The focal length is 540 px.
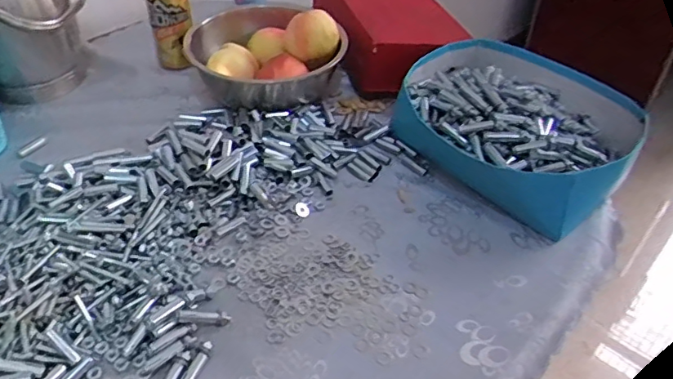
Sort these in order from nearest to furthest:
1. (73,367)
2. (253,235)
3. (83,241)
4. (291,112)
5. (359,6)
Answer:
(73,367), (83,241), (253,235), (291,112), (359,6)

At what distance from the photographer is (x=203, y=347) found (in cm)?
51.8

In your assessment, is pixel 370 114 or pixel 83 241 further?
pixel 370 114

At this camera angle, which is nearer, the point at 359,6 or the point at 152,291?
the point at 152,291

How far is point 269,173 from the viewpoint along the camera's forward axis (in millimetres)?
680

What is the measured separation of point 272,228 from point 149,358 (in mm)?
203

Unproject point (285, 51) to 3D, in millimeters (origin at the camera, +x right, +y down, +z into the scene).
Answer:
(-77, -208, 812)

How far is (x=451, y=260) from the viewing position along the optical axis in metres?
0.621

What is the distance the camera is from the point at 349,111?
0.814m

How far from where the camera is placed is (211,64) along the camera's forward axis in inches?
31.18

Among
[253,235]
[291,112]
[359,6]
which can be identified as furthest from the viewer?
[359,6]

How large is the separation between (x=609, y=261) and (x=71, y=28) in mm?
840

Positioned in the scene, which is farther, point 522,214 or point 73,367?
point 522,214

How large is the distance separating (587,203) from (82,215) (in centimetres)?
58.3

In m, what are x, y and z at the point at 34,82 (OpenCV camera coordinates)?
(-0.451, -0.160, 0.804)

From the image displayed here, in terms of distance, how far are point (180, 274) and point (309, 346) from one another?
16.5 cm

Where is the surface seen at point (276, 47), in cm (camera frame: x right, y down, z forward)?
(-9.1, -21.6, 82.0)

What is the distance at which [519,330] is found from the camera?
552 millimetres

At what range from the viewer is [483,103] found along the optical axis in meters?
0.675

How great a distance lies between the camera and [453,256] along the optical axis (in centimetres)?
62.4

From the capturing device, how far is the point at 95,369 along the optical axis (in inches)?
20.00

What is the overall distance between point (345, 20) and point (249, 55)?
0.170 m

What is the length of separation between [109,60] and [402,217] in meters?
0.586
